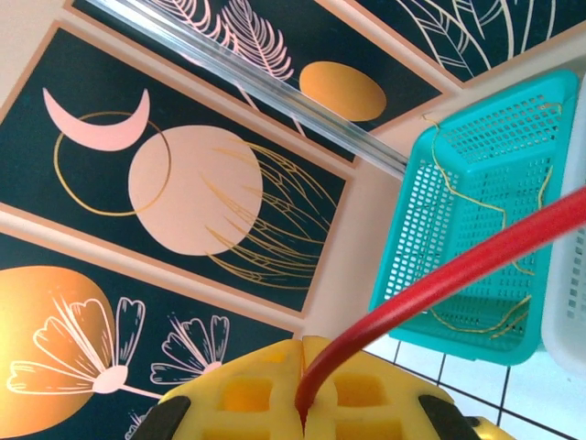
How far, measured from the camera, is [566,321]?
0.325 metres

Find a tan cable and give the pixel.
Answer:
(504, 219)

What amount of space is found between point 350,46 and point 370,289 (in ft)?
1.654

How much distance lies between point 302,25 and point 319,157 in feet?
0.931

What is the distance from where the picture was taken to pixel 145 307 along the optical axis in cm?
63.6

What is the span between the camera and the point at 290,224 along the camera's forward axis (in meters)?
0.760

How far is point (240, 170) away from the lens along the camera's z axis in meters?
0.724

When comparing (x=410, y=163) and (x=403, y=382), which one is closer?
(x=403, y=382)

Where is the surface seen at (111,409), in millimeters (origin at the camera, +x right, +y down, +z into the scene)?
(-306, 312, 603)

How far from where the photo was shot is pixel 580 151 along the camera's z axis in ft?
1.209

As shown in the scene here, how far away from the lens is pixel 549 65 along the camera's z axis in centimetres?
48.2

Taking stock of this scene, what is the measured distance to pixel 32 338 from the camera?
1.854ft

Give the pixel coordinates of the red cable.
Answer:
(439, 280)

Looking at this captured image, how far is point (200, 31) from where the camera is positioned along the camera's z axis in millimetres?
668

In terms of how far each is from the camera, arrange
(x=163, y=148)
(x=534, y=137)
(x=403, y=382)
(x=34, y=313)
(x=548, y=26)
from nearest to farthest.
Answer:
(x=403, y=382)
(x=548, y=26)
(x=534, y=137)
(x=34, y=313)
(x=163, y=148)

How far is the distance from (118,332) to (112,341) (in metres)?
0.017

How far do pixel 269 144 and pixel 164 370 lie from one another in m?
0.477

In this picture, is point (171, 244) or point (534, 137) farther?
point (171, 244)

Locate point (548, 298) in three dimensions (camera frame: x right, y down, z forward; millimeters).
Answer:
(240, 70, 336)
